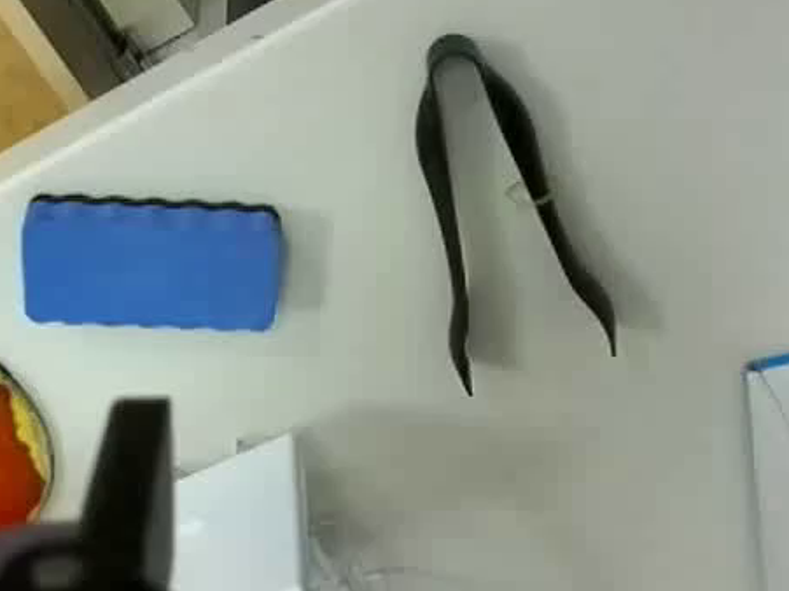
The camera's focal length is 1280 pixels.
Question: Across, is the sponge bigger than 10 centimetres? True or false?
Answer: False.

Question: What is the longest dimension of the sponge? No need to be exact. Don't use digits.
Answer: Eleven centimetres.

Question: What distance separates the sponge from the camera? No need to be exact. Don't use digits.
Answer: Fifty-three centimetres.

